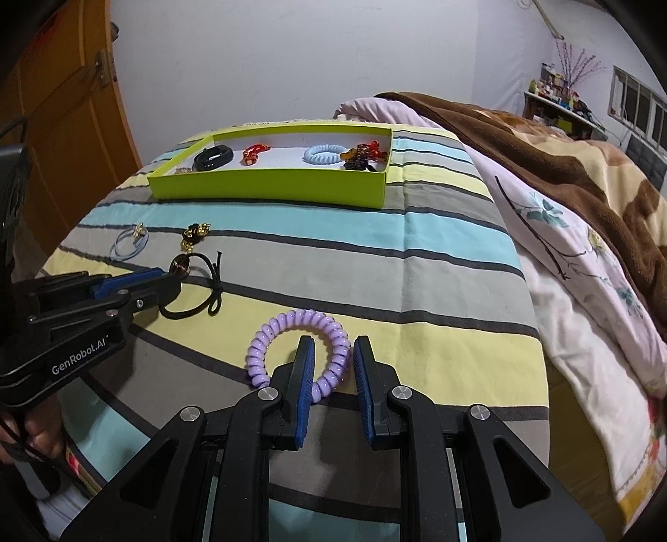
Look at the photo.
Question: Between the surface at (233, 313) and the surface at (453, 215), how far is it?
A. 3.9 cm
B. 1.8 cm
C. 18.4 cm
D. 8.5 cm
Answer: C. 18.4 cm

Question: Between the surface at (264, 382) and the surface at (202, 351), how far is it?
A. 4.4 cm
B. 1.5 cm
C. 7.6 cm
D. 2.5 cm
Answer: A. 4.4 cm

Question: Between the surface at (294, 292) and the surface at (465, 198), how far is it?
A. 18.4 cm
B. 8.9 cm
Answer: A. 18.4 cm

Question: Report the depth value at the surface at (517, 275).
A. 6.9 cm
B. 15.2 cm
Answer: B. 15.2 cm

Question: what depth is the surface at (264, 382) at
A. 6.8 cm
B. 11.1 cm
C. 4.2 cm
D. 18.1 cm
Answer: B. 11.1 cm

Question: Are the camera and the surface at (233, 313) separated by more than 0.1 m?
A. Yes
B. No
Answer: A. Yes

